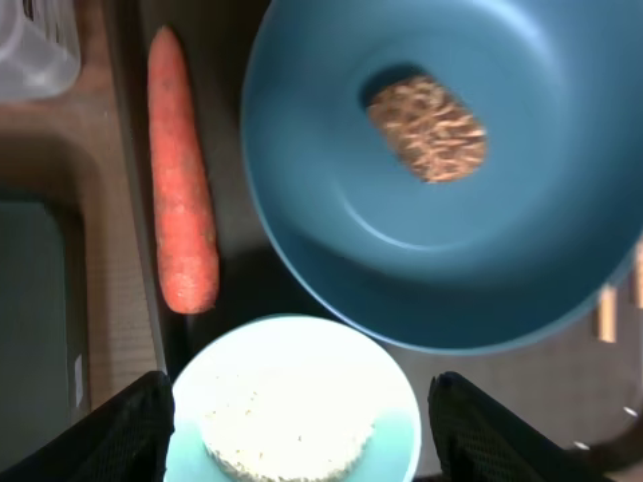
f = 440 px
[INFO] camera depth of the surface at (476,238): 9.8 in.
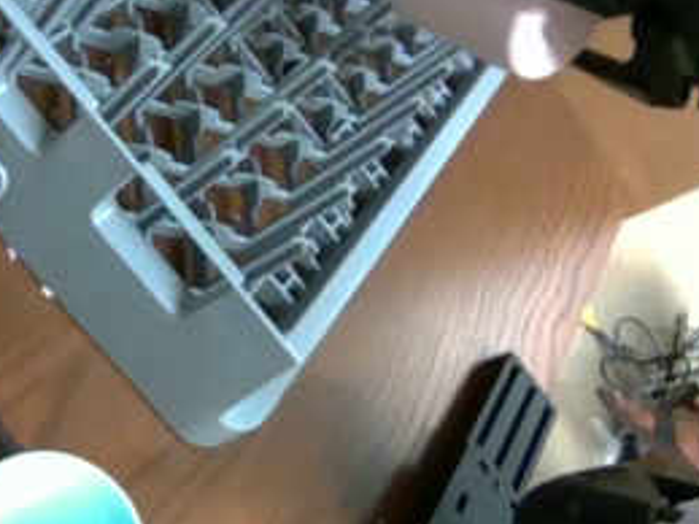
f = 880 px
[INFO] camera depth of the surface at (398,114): 22.2 in.
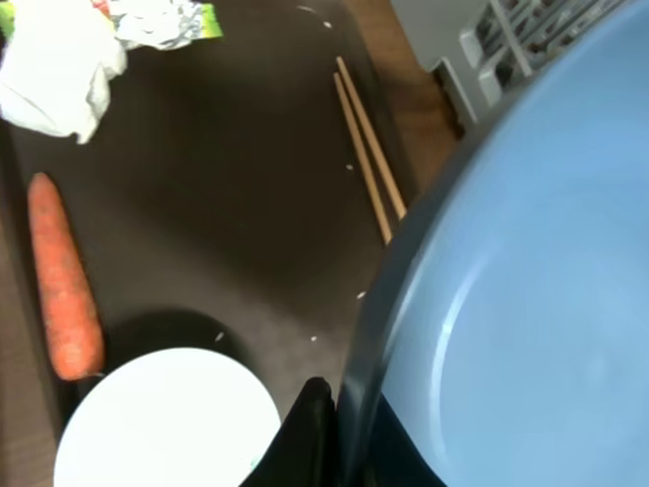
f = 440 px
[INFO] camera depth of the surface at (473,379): 5.0 in.
